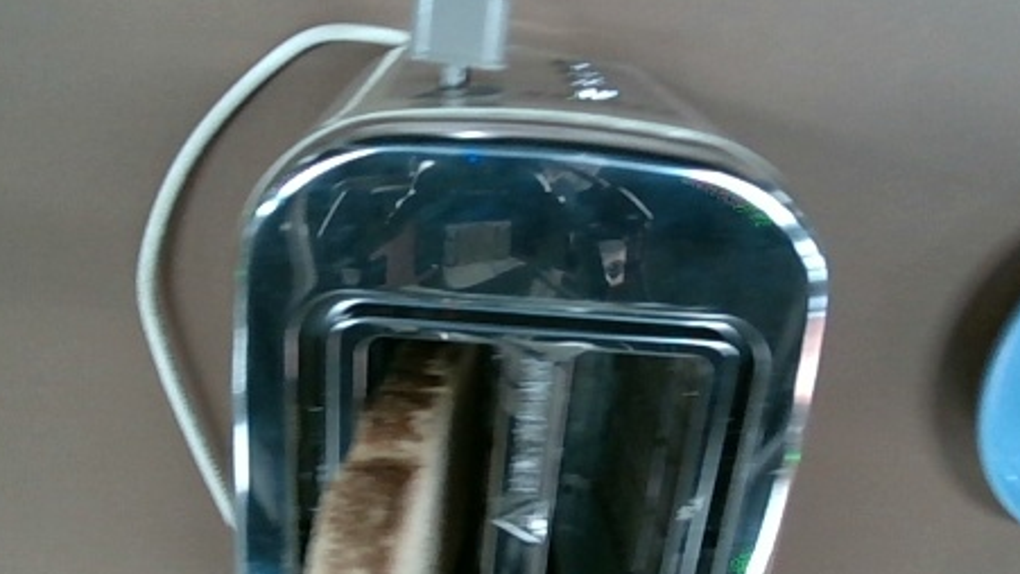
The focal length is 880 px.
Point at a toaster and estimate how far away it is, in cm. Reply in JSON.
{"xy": [523, 204], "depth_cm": 20.5}
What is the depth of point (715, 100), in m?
0.380
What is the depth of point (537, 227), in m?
0.207
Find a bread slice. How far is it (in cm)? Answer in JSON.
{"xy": [387, 525], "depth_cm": 20.1}
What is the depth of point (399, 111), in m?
0.205
